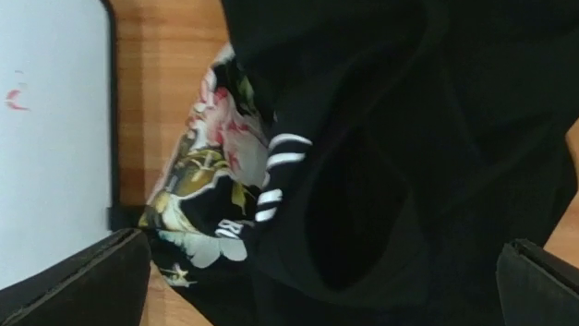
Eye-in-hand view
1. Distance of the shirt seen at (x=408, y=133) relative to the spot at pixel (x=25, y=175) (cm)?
19.8 cm
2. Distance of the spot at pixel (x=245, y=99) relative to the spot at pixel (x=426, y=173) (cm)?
10.1 cm
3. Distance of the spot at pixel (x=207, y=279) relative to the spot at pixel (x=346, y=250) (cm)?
11.3 cm
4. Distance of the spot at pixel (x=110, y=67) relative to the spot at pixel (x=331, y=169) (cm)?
16.1 cm
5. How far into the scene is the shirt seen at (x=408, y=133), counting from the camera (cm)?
27.9 cm
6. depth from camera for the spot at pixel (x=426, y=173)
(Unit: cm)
27.9 cm
